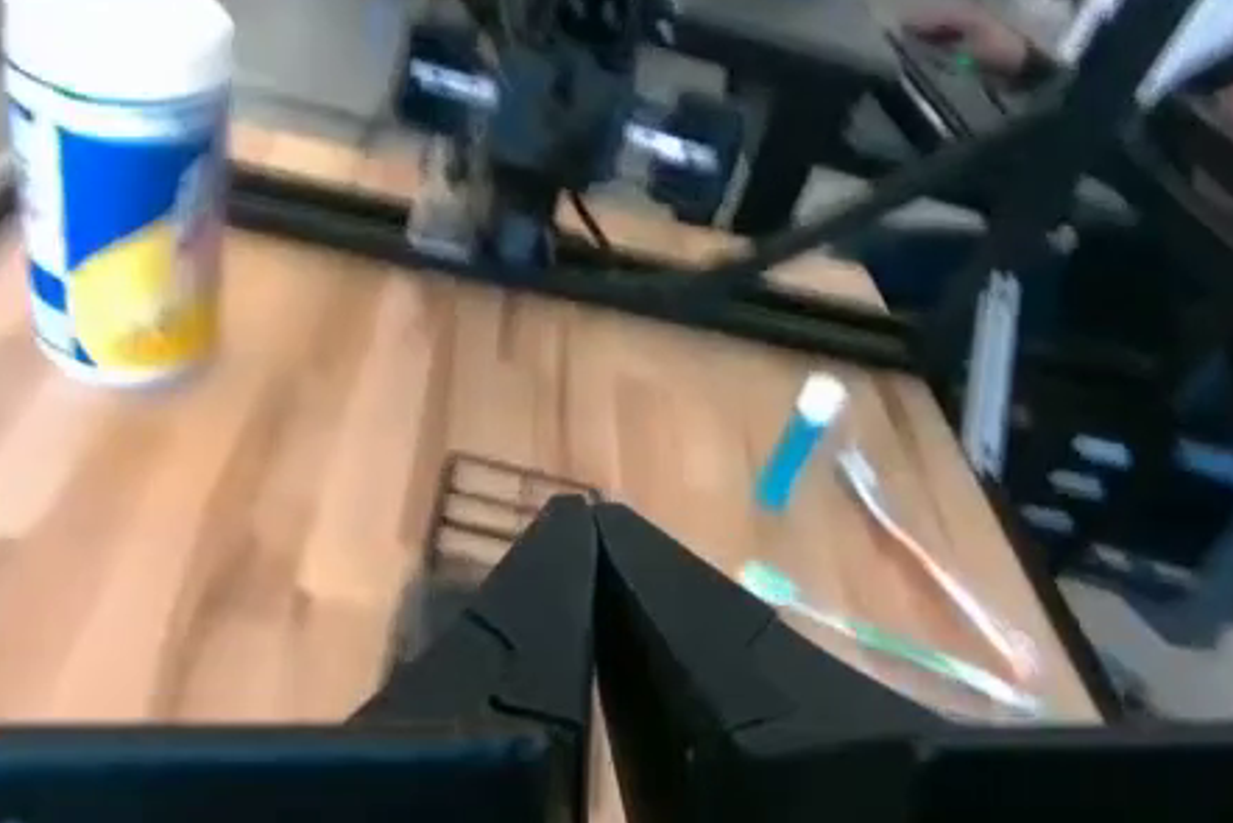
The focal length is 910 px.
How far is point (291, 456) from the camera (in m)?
0.527
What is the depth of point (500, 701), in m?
0.061
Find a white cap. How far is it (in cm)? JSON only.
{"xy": [118, 32], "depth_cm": 42.6}
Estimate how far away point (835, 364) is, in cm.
73.8
